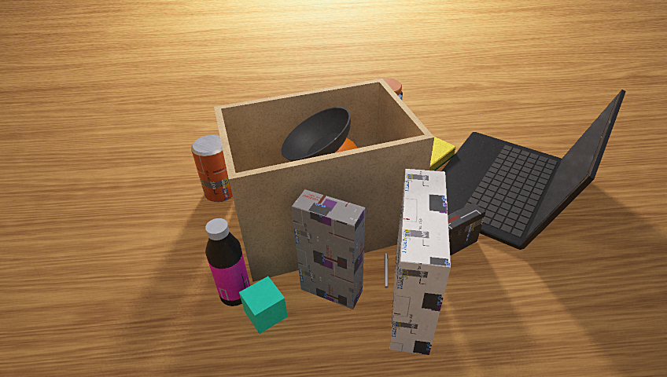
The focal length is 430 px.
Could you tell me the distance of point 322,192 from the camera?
63.1 centimetres

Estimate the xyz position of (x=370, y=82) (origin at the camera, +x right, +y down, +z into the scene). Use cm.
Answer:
(6.7, -19.0, 76.6)

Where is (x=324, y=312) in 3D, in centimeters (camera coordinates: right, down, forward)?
(-1.4, 19.1, 66.3)

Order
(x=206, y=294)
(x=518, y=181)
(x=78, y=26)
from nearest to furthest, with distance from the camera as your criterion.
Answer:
(x=206, y=294) < (x=518, y=181) < (x=78, y=26)

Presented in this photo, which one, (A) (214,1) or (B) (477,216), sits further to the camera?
(A) (214,1)

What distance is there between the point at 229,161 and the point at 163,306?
26.8cm

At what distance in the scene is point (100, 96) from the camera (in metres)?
1.205

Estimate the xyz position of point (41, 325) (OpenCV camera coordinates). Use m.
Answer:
(-0.446, 0.210, 0.656)

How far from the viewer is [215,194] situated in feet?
2.762

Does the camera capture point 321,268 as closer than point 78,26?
Yes

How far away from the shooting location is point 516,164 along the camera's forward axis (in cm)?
91.1

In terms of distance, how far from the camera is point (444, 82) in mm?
1228

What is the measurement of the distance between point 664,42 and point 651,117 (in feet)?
1.766

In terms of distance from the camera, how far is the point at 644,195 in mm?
847

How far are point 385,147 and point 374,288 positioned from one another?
0.235 metres

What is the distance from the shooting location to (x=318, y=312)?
0.663 metres

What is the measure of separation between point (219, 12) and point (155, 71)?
52.6 centimetres

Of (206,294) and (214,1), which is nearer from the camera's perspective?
(206,294)

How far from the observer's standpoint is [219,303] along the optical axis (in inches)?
26.74

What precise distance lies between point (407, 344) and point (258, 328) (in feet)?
0.703

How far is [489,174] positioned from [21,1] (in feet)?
6.918

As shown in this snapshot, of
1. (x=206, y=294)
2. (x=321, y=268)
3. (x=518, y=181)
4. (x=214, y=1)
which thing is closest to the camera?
(x=321, y=268)

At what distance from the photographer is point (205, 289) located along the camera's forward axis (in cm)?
70.0
